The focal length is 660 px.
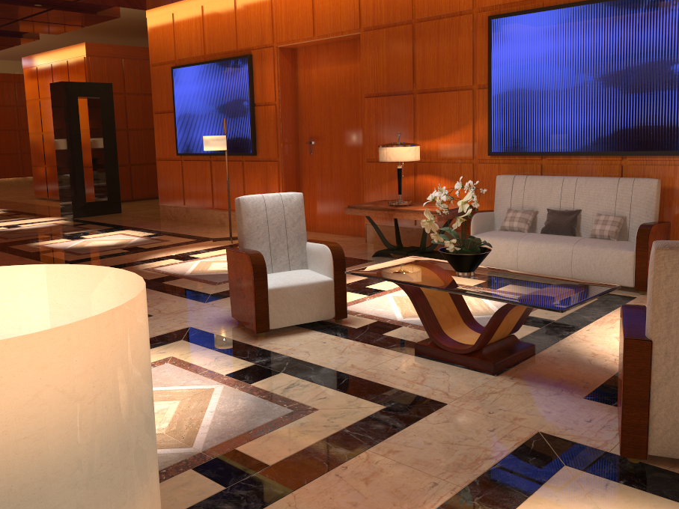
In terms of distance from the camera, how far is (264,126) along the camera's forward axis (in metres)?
9.50

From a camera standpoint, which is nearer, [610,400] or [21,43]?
[610,400]

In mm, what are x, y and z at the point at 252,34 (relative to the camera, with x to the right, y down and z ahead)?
(-1247, -3165, 9379)

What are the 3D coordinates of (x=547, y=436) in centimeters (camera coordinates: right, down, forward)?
(96, 84, 311)

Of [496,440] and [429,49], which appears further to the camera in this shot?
[429,49]

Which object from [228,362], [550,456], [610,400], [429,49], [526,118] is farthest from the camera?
[429,49]

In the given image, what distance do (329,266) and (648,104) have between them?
3.35 m

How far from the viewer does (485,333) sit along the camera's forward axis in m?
3.89

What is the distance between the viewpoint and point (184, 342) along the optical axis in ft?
15.3

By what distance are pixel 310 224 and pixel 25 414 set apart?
30.3ft

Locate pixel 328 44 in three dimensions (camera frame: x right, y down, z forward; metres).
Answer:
(-0.15, -2.87, 8.93)

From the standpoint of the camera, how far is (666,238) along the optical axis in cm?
578

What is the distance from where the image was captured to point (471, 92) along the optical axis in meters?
7.16

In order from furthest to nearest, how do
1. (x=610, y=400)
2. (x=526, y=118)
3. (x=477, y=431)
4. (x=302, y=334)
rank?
(x=526, y=118) > (x=302, y=334) > (x=610, y=400) > (x=477, y=431)

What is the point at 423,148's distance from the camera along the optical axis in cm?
770

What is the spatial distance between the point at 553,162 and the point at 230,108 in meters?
5.14

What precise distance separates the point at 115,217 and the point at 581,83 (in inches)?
347

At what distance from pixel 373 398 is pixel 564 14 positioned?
455 centimetres

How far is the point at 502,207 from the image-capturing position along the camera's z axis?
6.79 m

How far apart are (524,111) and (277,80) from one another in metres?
3.84

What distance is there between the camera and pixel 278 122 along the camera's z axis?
9.34 m

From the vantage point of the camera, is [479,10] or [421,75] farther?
[421,75]

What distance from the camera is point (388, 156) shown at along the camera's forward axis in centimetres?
705
